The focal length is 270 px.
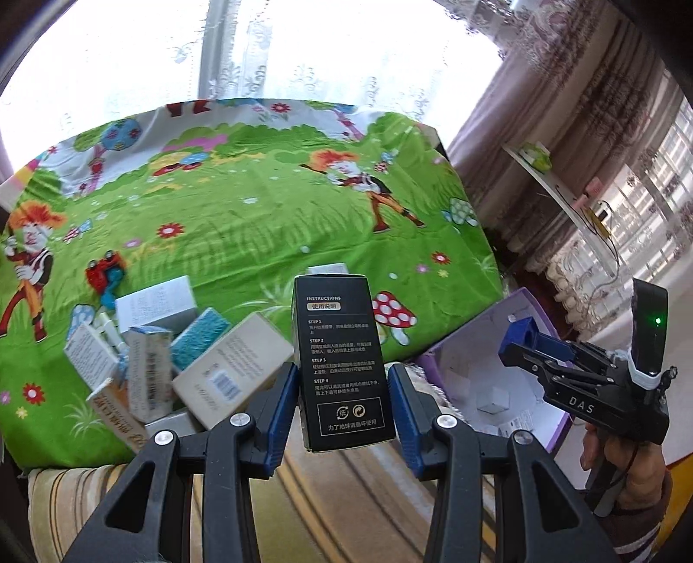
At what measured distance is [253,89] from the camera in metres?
0.47

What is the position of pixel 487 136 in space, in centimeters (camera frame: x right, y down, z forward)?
(54.0, -60.5, 74.4)

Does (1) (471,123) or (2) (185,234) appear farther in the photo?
(1) (471,123)

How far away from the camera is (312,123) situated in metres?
0.53

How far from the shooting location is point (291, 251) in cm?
32.6

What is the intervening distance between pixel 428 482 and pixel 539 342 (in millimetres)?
178

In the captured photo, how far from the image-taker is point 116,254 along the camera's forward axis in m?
0.22

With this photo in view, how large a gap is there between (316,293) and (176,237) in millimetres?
278

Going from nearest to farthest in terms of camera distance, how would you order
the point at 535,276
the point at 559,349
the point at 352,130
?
the point at 559,349 → the point at 352,130 → the point at 535,276

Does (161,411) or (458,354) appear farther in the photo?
(458,354)

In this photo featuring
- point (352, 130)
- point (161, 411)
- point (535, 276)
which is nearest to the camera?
point (161, 411)

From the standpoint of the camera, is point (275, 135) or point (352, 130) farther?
point (352, 130)

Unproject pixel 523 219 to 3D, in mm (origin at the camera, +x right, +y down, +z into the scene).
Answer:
(1147, -506, 1352)

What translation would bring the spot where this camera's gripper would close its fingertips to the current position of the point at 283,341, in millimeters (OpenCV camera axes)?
(-47, -1, 80)

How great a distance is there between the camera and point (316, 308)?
0.388ft

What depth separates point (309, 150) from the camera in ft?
1.60

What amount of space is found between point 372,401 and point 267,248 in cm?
26.0

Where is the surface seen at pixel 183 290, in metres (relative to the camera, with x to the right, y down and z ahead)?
(-0.151, -0.009, 0.224)

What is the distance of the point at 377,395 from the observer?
0.11m

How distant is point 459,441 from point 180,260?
32.5 centimetres

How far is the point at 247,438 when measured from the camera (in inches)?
2.75

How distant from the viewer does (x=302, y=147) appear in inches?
19.30

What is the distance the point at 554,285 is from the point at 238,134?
1886 millimetres

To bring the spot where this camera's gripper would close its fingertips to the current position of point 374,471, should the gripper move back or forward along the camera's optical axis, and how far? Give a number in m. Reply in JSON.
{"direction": "forward", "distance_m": 0.021}

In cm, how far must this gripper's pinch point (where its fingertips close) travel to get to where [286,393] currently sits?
4.2

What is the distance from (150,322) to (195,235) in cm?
14.9

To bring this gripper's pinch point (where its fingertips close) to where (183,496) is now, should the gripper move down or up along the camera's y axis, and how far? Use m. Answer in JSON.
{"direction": "down", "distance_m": 0.021}
